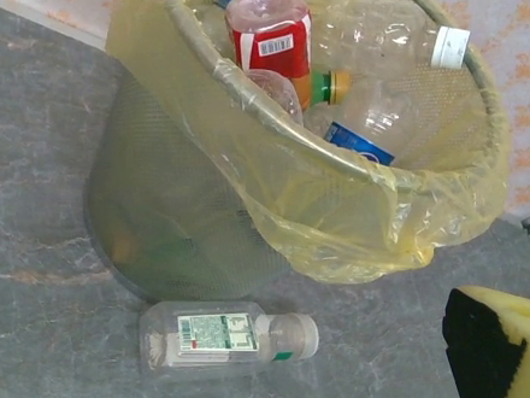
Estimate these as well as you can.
the labelled bottle at <189, 339> width, estimated	5.8 cm
the green-and-white label width	2.7 cm
